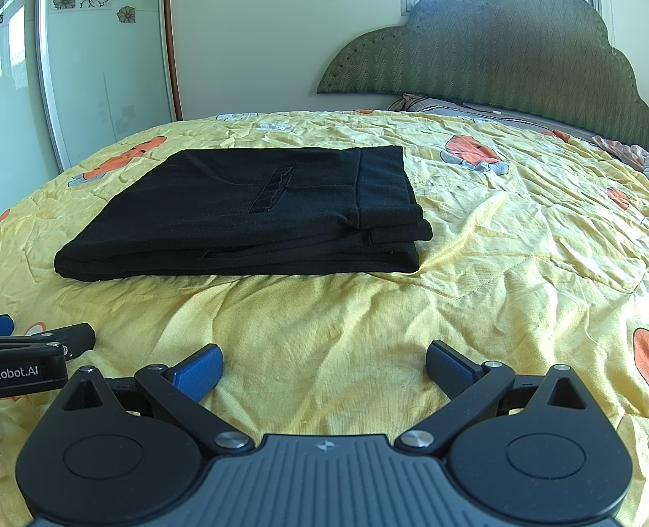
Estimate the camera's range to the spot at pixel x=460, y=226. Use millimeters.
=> around 224mm
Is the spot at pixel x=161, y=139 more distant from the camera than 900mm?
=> no
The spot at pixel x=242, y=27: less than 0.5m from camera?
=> no
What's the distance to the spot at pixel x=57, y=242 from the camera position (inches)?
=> around 9.1in
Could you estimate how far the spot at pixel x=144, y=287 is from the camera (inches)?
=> around 7.0in
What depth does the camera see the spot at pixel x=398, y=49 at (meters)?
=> around 1.075m
